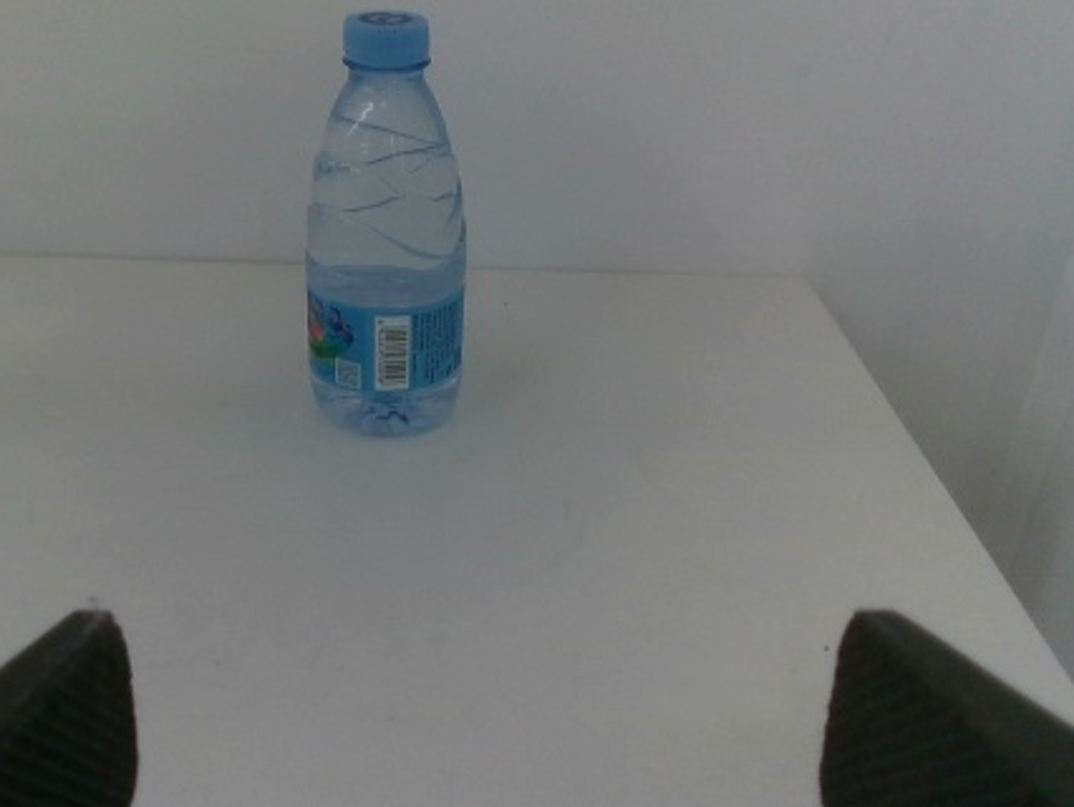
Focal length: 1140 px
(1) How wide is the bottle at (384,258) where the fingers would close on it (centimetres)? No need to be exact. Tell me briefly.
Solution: For the bottle at (384,258), the width is 6 centimetres.
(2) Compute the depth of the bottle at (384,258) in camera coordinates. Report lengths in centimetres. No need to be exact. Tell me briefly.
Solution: From where the picture was taken, the bottle at (384,258) is about 44 centimetres away.
